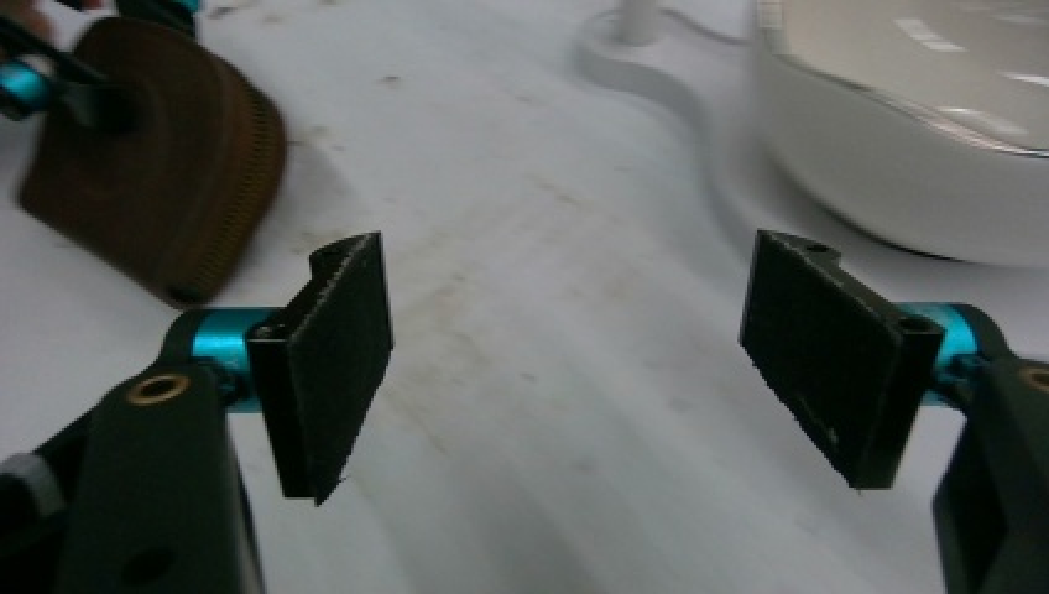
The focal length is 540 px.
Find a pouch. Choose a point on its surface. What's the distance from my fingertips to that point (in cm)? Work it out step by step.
Where the fingertips would meet: at (566, 328), depth ≈ 11.2 cm
Pouch: at (149, 149), depth ≈ 18.7 cm
Forward = object depth − fingertip depth = 18.7 − 11.2 = 7.5 cm
Right of the fingertips ≈ -14.0 cm
Down from the fingertips ≈ -5.8 cm
Total distance = √(forward² + right² + down²) = √(7.5² + (-14.0)² + (-5.8)²) = 16.9 cm
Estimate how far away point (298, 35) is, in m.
0.32
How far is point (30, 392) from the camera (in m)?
0.18
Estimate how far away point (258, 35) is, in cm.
32.8
